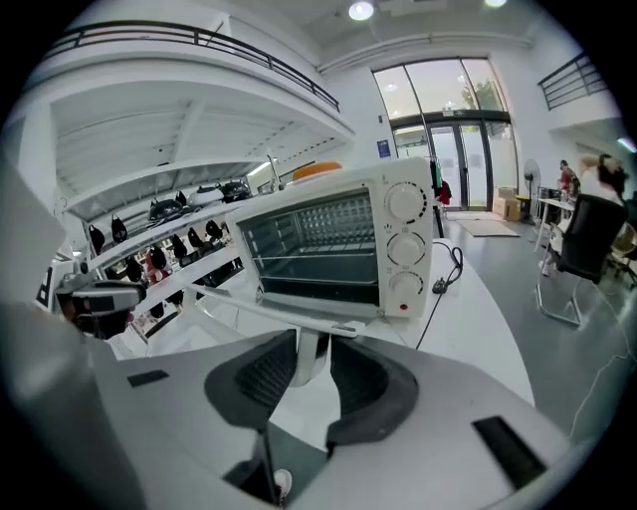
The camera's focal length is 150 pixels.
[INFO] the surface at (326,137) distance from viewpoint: 347.0 cm
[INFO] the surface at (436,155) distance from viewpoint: 274.6 cm
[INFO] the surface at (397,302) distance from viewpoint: 22.8 cm
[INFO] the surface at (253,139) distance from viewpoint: 249.8 cm
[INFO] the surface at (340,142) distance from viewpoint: 355.9 cm
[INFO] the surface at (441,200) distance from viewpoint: 297.4 cm
